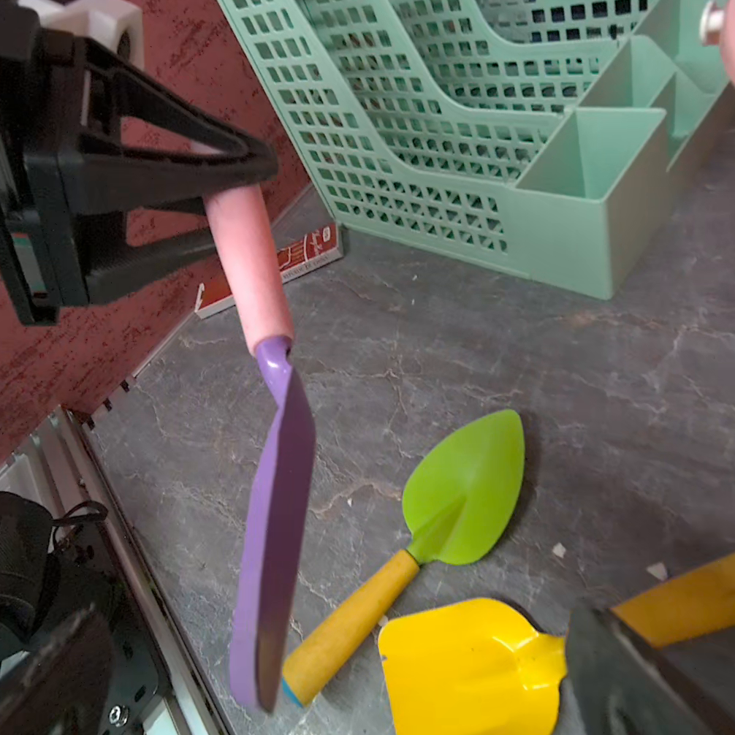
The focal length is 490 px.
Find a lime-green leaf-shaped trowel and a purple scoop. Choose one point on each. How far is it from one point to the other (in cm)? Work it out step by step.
Lime-green leaf-shaped trowel: at (465, 482), depth ≈ 33.2 cm
Purple scoop: at (275, 524), depth ≈ 12.3 cm
Difference across the image ≈ 11.2 cm
Depth difference = 33.2 − 12.3 = 20.9 cm
Distance = √(difference across the image² + depth difference²) = √(11.2² + 20.9²) = 23.7 cm
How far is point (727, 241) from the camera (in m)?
0.346
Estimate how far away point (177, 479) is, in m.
0.467
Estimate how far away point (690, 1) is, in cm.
40.3
